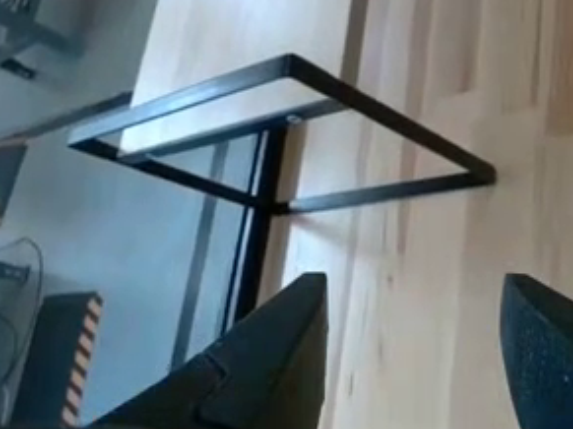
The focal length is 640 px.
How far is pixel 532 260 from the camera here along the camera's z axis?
0.352m

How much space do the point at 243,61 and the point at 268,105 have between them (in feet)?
0.145

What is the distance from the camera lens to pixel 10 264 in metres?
3.105

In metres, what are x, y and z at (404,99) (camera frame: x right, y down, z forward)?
(0.088, -0.086, 0.464)

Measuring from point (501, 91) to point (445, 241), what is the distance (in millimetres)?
105

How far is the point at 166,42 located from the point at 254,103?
0.130 meters

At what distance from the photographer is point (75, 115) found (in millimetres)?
3255

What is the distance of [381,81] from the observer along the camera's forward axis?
48.8 cm

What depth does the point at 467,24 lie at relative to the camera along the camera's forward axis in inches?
17.35

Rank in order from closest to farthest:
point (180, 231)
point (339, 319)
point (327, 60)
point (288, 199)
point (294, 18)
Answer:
1. point (327, 60)
2. point (294, 18)
3. point (339, 319)
4. point (288, 199)
5. point (180, 231)

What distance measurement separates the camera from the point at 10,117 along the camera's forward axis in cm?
390.7

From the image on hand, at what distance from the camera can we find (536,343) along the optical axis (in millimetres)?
85

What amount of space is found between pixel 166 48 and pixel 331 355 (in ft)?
0.770

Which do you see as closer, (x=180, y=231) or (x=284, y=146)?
(x=284, y=146)

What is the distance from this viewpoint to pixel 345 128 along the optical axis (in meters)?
0.501

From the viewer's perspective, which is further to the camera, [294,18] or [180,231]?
[180,231]

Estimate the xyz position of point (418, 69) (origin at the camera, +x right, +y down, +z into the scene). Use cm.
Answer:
(9.9, -10.8, 46.3)

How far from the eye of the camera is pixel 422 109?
0.448 metres

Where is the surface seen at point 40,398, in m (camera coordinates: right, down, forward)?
(-0.918, 0.694, 2.558)

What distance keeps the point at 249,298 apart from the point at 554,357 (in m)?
0.436

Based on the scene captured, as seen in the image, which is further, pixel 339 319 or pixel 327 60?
pixel 339 319

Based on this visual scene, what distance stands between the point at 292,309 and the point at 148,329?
2180mm

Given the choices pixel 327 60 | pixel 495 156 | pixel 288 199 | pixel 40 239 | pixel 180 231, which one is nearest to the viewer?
pixel 327 60
